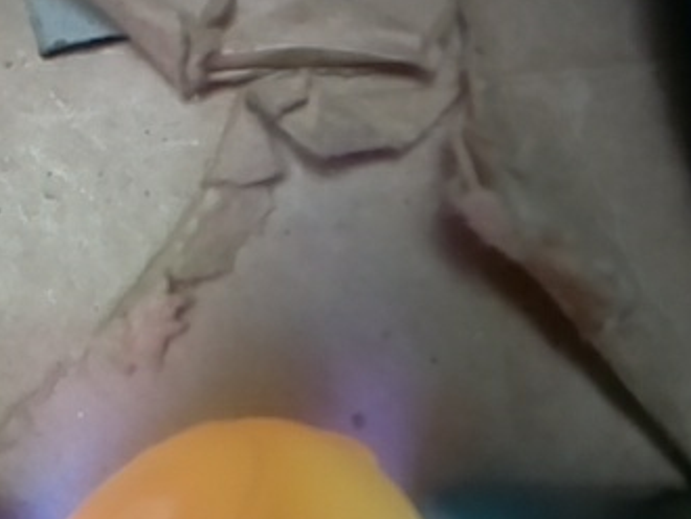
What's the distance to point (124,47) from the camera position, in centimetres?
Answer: 6.0 cm
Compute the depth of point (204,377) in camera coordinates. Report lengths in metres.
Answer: 0.059 m
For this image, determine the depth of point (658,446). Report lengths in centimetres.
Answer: 6.7 cm
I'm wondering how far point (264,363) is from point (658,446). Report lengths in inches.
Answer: 1.4 in
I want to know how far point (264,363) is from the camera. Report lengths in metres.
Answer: 0.061 m
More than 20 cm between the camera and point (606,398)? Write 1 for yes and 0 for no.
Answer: 0
